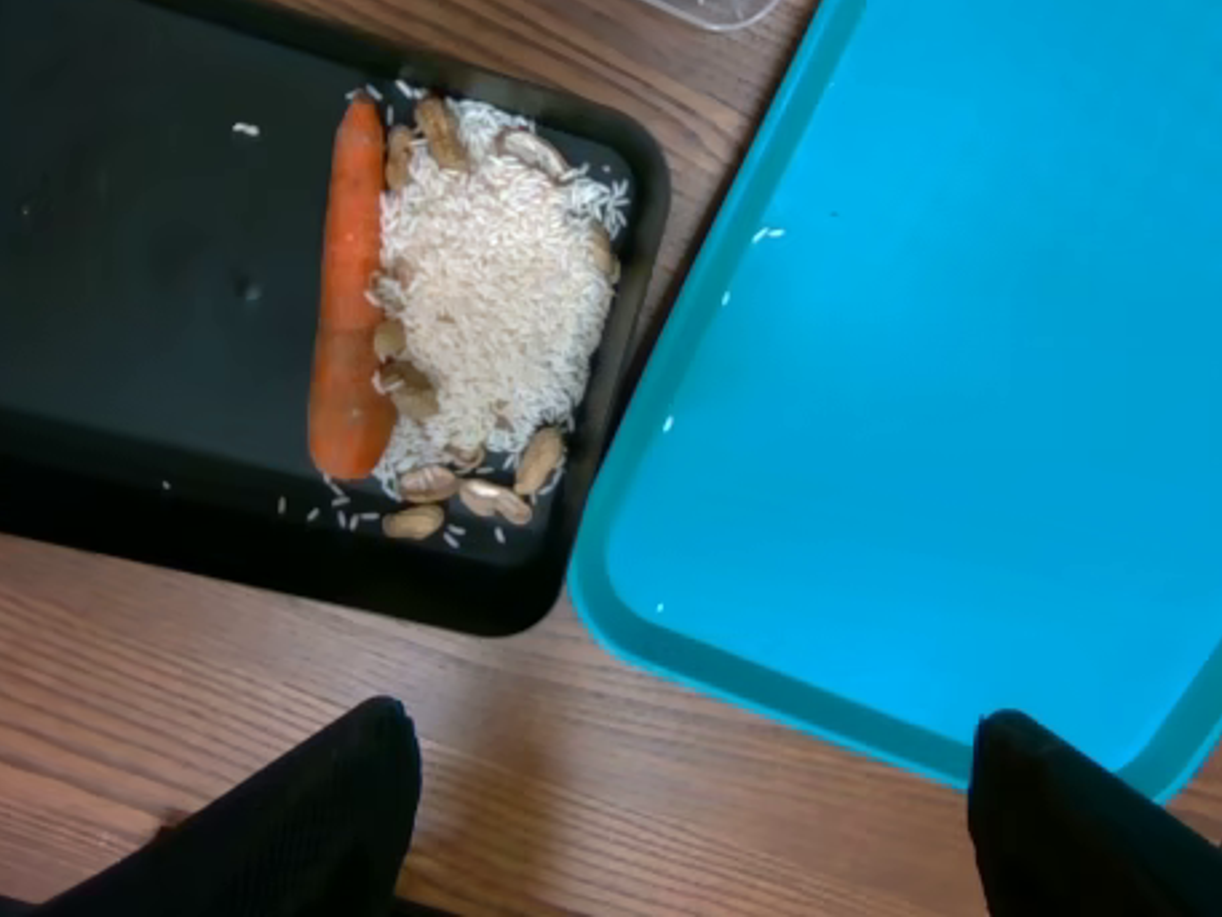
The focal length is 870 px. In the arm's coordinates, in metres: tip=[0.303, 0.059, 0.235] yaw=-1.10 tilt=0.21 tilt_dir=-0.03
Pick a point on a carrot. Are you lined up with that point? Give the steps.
Carrot: pixel (354, 413)
Where the gripper would land: (629, 358)
Gap right in the image ≈ -0.094 m
Gap up in the image ≈ -0.013 m
Image right, in the arm's axes = (cos(yaw), sin(yaw)) = (cos(-1.10), sin(-1.10)) = (0.454, -0.891)
Image up, in the arm's axes = (-sin(yaw), cos(yaw)) = (0.891, 0.454)
Move = gap right · image right + gap up · image up = -0.094 · (0.454, -0.891) + (-0.013) · (0.891, 0.454) = (-0.054, 0.078) m
New position = tip + move = (0.303, 0.059) + (-0.054, 0.078) = (0.249, 0.137) m
Length of the move = √((-0.054)² + 0.078²) = 0.095 m
Lined up (within 0.02 m)? 0.095 ≥ 0.02, so no
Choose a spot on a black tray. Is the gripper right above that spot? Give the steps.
Black tray: pixel (81, 300)
Where the gripper would land: (629, 358)
Gap right in the image ≈ -0.192 m
Gap up in the image ≈ 0.022 m
Image right, in the arm's axes = (cos(yaw), sin(yaw)) = (cos(-1.10), sin(-1.10)) = (0.454, -0.891)
Image up, in the arm's axes = (-sin(yaw), cos(yaw)) = (0.891, 0.454)
Move = gap right · image right + gap up · image up = -0.192 · (0.454, -0.891) + 0.022 · (0.891, 0.454) = (-0.068, 0.181) m
New position = tip + move = (0.303, 0.059) + (-0.068, 0.181) = (0.235, 0.240) m
Length of the move = √((-0.068)² + 0.181²) = 0.193 m
Lined up (within 0.02 m)? 0.193 ≥ 0.02, so no
